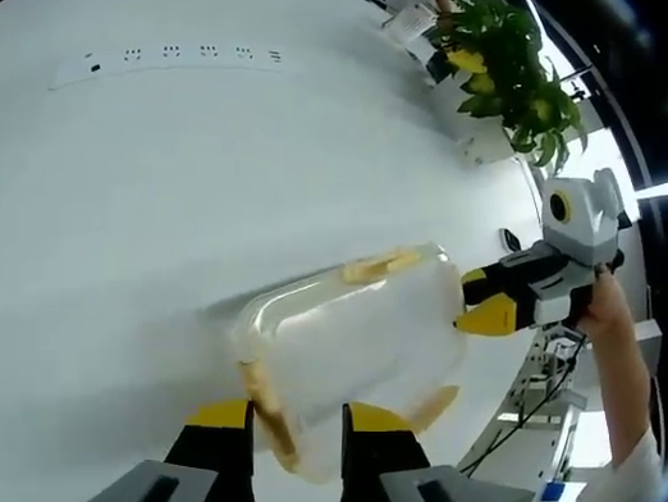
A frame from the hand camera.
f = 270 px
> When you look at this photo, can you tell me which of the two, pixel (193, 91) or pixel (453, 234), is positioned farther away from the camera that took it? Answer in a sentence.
Between pixel (193, 91) and pixel (453, 234), the object deeper in the scene is pixel (453, 234).
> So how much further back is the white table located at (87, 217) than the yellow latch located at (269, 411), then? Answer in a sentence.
Measured from the camera, the white table located at (87, 217) sits behind the yellow latch located at (269, 411) by 0.026 meters.
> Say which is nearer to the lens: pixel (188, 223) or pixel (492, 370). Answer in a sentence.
From the camera's viewpoint, the closer of pixel (188, 223) and pixel (492, 370) is pixel (188, 223).
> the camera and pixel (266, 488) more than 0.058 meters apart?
yes
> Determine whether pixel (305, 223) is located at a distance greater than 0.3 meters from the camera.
no
